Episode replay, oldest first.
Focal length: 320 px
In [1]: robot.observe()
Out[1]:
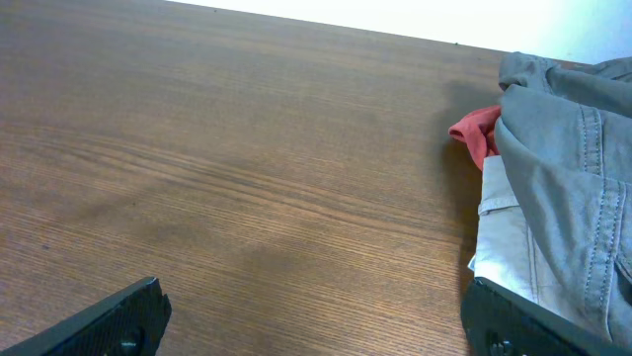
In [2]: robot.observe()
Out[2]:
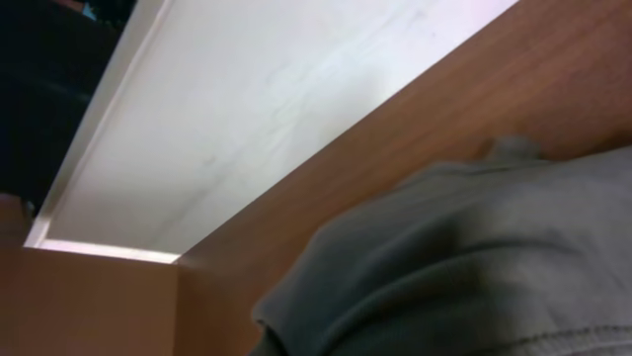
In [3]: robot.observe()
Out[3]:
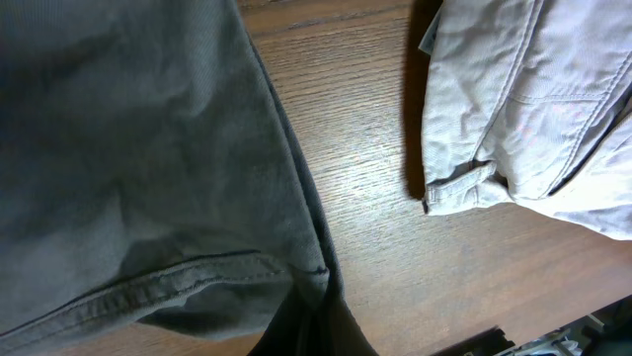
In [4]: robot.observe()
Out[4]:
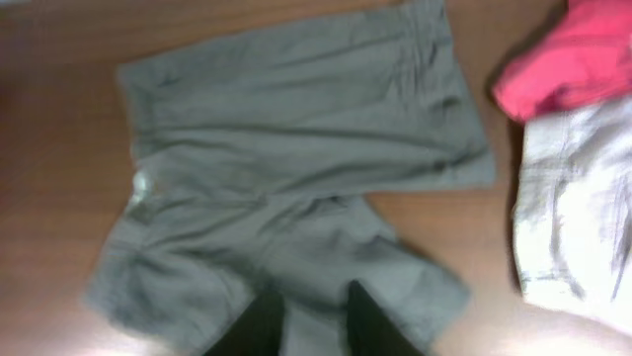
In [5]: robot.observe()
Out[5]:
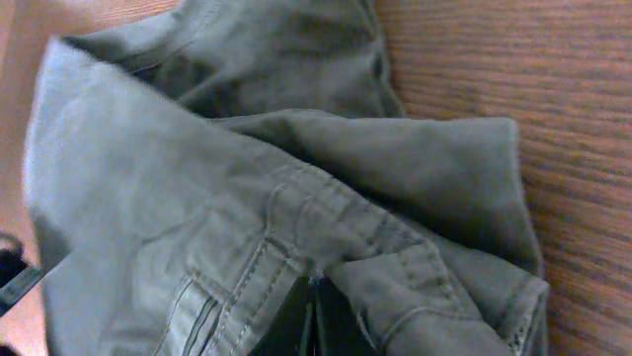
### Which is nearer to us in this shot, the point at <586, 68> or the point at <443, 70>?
The point at <586, 68> is closer.

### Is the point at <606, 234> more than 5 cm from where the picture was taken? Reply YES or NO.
YES

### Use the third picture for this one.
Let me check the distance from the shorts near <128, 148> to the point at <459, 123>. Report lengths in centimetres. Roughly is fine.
Just about 16 cm.

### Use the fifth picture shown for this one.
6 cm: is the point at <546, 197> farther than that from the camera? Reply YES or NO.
YES

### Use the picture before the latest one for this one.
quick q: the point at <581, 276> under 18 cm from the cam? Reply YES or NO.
NO

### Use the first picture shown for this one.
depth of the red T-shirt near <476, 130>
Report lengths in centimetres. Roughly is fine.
It's roughly 33 cm from the lens.

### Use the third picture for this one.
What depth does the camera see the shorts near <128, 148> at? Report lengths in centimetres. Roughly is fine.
Maybe 14 cm.

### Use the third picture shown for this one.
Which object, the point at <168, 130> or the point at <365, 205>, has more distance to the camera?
The point at <365, 205> is further.

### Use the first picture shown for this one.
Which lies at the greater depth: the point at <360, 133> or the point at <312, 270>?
The point at <360, 133> is the more distant one.

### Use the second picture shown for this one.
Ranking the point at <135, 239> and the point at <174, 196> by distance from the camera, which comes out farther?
The point at <135, 239> is farther.

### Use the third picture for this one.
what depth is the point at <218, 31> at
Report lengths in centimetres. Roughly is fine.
The depth is 12 cm.

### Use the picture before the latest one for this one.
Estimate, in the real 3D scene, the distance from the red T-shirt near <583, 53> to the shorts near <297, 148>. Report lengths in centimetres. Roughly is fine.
Around 36 cm.

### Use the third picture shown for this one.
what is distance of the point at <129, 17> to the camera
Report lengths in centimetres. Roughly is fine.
Roughly 12 cm.

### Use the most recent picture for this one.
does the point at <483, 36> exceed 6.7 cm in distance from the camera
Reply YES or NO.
YES

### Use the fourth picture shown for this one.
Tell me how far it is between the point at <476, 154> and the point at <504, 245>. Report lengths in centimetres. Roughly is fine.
Close to 12 cm.

